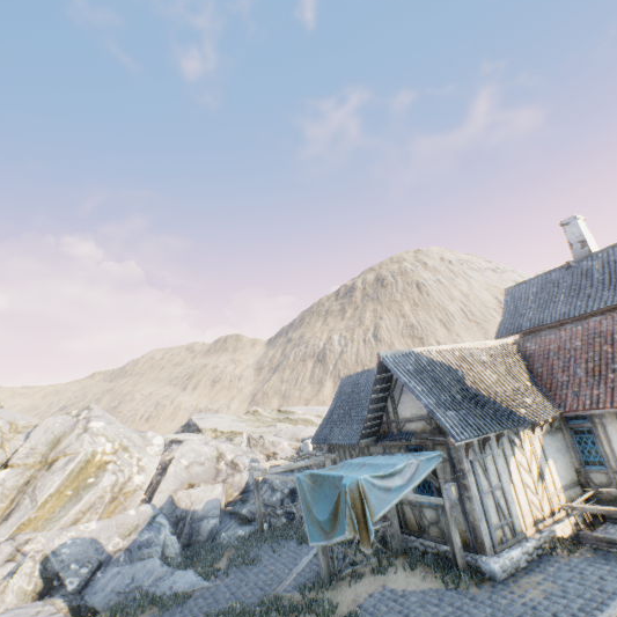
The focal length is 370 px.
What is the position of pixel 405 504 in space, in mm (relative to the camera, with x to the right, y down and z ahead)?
(3413, 6736, 12973)

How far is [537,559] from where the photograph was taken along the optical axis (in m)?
10.2

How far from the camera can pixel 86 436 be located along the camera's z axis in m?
20.1

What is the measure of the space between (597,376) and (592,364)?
1.95ft

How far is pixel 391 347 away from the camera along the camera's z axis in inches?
3066

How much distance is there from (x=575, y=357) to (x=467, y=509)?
721 cm

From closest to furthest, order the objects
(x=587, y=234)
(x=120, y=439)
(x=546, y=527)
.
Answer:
(x=546, y=527)
(x=587, y=234)
(x=120, y=439)

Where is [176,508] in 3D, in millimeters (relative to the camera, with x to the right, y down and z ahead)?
(-6497, 9980, 19494)

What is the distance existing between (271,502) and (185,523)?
415 centimetres

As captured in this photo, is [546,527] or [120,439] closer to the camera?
[546,527]

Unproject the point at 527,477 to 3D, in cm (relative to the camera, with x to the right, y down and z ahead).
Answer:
(693, 531, 1155)

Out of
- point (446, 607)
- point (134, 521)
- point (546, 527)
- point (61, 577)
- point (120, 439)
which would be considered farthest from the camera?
point (120, 439)

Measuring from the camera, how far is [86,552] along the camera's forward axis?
15.3 meters

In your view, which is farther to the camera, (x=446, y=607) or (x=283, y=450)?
(x=283, y=450)

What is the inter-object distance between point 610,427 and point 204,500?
18.1m

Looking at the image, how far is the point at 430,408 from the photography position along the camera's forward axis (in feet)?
36.6

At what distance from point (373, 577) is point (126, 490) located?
13.6 meters

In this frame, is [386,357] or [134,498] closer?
[386,357]

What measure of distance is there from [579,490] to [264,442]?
727 inches

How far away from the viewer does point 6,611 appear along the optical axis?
481 inches

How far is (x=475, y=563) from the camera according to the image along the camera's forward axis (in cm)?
1015

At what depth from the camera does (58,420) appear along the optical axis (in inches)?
843

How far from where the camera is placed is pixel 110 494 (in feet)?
61.4
